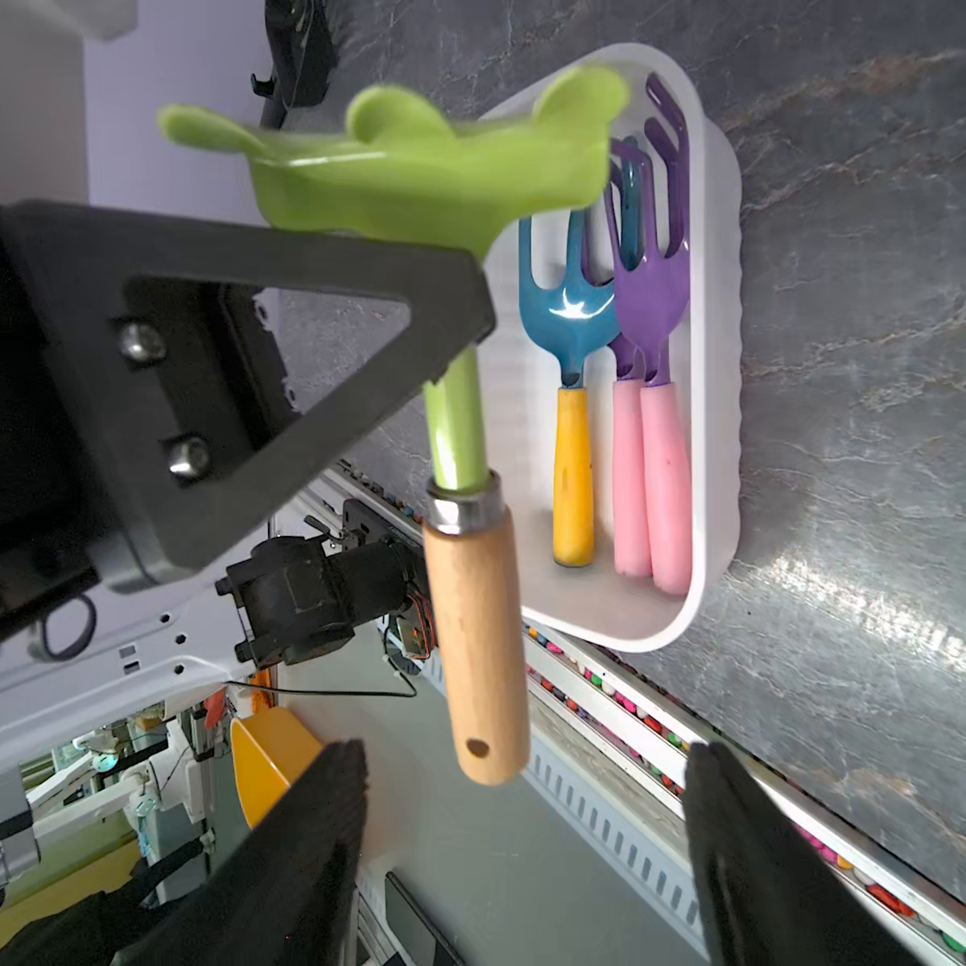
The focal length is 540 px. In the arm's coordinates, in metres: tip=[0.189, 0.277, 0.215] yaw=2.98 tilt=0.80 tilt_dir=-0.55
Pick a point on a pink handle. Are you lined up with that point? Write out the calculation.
Pink handle: pixel (630, 521)
Where the gripper would land if it went straight down: (844, 525)
Error right in the image ≈ -0.095 m
Error up in the image ≈ -0.011 m
Image right, in the arm's axes = (cos(yaw), sin(yaw)) = (cos(2.98), sin(2.98)) = (-0.987, 0.161)
Image up, in the arm's axes = (-sin(yaw), cos(yaw)) = (-0.161, -0.987)
Move = error right * image right + error up * image up = -0.095 * (-0.987, 0.161) + (-0.011) * (-0.161, -0.987) = (0.096, -0.004) m
New position = tip + move = (0.189, 0.277) + (0.096, -0.004) = (0.285, 0.273) m
Length of the move = sqrt(0.096^2 + (-0.004)^2) = 0.096 m
Lined up (within 0.02 m)? 0.096 >= 0.02, so no
